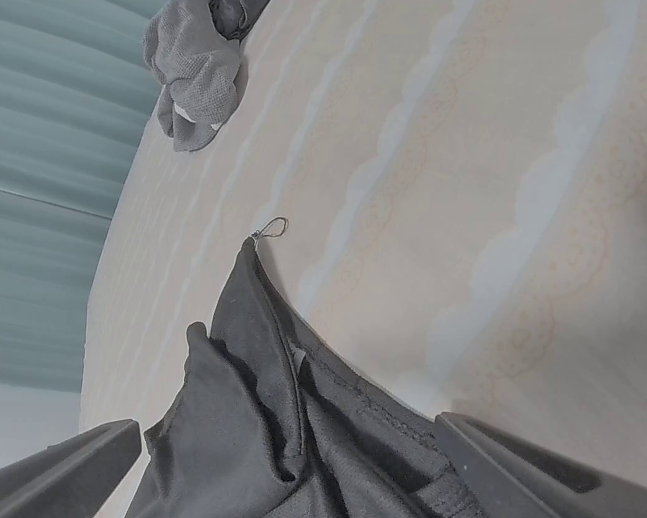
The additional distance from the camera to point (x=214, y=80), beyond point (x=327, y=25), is 3.1 inches.
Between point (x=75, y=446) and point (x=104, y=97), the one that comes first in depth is point (x=75, y=446).
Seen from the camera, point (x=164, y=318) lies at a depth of 13.0 inches.
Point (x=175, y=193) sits 16.0 inches from the camera.
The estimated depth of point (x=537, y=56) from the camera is 3.9 inches.
